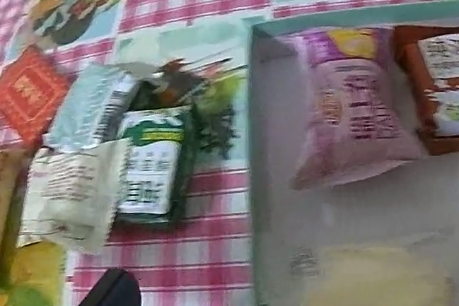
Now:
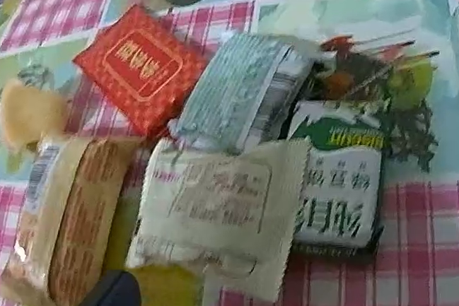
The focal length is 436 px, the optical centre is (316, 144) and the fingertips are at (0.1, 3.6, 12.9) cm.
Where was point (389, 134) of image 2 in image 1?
[198, 132]
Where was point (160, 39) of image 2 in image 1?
[44, 72]
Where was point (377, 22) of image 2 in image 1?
[204, 45]
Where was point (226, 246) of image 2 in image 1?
[70, 218]
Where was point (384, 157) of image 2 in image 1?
[186, 149]
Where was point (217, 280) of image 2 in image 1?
[73, 248]
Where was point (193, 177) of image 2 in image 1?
[55, 172]
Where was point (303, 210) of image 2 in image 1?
[123, 189]
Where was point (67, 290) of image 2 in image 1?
out of view
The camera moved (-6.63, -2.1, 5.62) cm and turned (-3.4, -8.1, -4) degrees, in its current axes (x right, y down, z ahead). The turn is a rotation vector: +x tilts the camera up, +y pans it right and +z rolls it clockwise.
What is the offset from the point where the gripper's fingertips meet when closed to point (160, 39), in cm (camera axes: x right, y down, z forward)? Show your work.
Match in image 1: (44, 72)
Lens distortion: too large to triangulate
Depth by eye ≈ 24.9 cm
Right of the camera ≈ -9.5 cm
Down from the camera ≈ -6.4 cm
Offset = (right, down, depth) − fingertips = (-9.5, -6.4, 24.9) − (0.1, 3.6, 12.9) = (-9.6, -10.0, 12.0) cm
Would closing now pinch that exact spot? no
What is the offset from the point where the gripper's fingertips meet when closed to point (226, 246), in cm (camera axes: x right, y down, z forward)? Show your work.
Match in image 1: (70, 218)
Lens distortion: too large to triangulate
Depth by eye ≈ 16.2 cm
Right of the camera ≈ -3.5 cm
Down from the camera ≈ 3.9 cm
Offset = (right, down, depth) − fingertips = (-3.5, 3.9, 16.2) − (0.1, 3.6, 12.9) = (-3.6, 0.3, 3.3) cm
Would closing now pinch that exact spot? no
